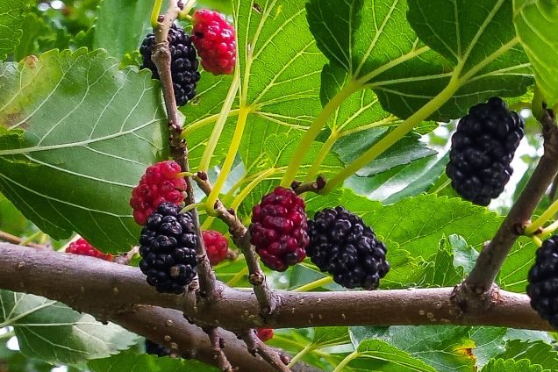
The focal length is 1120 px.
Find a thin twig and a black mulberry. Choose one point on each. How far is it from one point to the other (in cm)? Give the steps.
Thin twig: pixel (246, 249), depth ≈ 24.5 cm
Black mulberry: pixel (484, 151), depth ≈ 23.0 cm
Offset across the image ≈ 5.4 cm
Depth offset = 24.5 - 23.0 = 1.5 cm
Straight-line distance = √(offset across the image² + depth offset²) = √(5.4² + 1.5²) = 5.6 cm
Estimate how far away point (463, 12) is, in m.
0.223
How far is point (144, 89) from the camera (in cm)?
27.1
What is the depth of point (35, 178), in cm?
28.5
